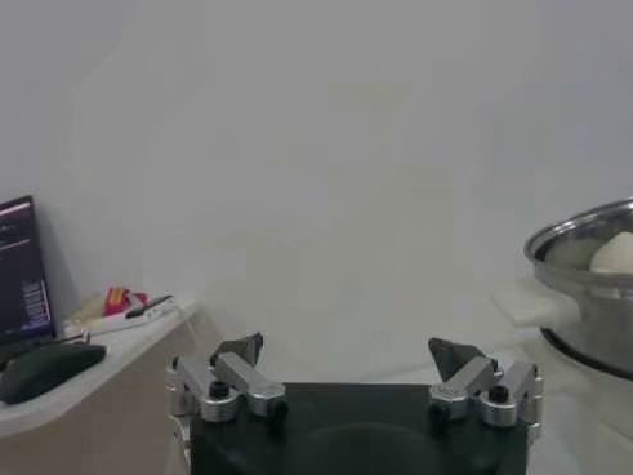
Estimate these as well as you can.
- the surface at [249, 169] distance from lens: 26.9in.
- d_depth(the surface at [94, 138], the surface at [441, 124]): 3.8in.
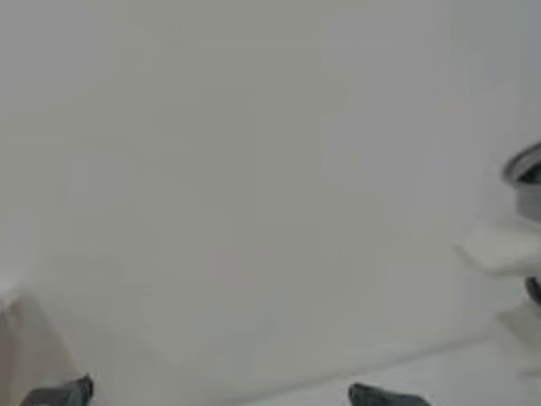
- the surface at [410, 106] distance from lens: 26.5in.
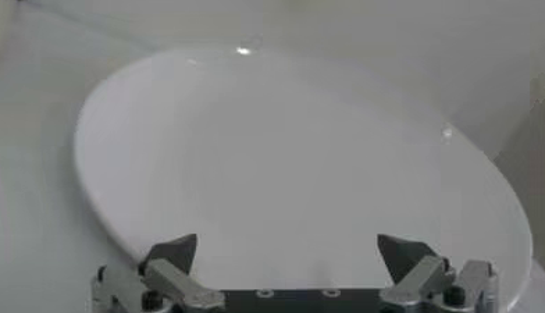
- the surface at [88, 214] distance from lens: 10.0in.
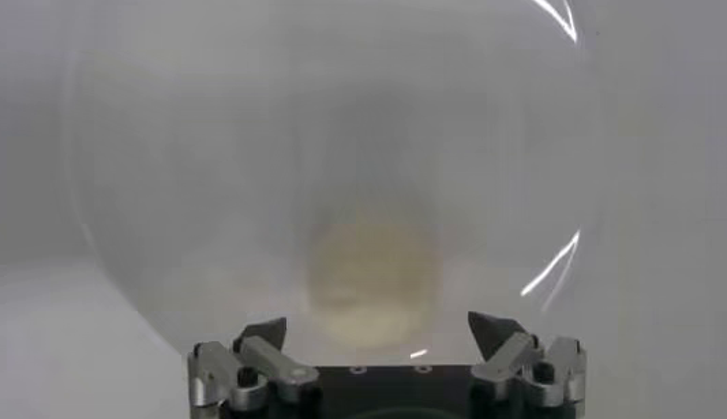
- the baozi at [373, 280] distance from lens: 10.9in.
